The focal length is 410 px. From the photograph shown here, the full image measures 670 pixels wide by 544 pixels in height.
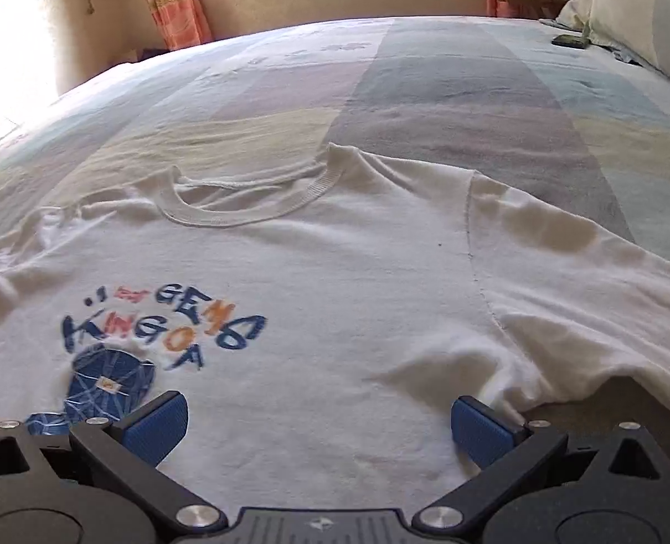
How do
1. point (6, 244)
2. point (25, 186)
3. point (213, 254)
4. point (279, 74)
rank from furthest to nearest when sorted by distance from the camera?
point (279, 74) → point (25, 186) → point (6, 244) → point (213, 254)

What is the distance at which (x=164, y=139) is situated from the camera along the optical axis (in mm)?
455

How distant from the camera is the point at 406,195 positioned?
27.0cm

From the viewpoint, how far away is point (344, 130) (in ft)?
1.210

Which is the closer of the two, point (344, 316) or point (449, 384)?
point (449, 384)

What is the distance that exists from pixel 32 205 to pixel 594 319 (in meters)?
0.555

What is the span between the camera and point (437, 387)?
0.157 meters

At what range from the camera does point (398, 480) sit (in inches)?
5.24

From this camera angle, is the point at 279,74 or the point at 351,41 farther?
the point at 351,41

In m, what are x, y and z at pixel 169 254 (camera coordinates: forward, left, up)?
(0.267, 0.113, 0.013)

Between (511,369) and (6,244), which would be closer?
(511,369)

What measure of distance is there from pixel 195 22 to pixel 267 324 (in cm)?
246.2

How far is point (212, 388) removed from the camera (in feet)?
0.581

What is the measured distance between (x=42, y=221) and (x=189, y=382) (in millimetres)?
288

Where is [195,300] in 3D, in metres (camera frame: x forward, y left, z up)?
(0.226, 0.079, -0.016)

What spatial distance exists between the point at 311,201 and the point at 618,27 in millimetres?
817

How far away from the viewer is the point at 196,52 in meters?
1.170

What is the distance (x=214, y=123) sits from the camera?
45.7cm

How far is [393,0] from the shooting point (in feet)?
6.162

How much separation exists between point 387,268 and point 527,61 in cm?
55.1

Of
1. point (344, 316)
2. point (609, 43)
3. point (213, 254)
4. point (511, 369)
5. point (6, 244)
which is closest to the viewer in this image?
point (511, 369)

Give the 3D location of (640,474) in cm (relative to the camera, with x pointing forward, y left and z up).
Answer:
(6.3, -6.7, -4.2)

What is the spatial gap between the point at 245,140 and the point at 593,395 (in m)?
0.371
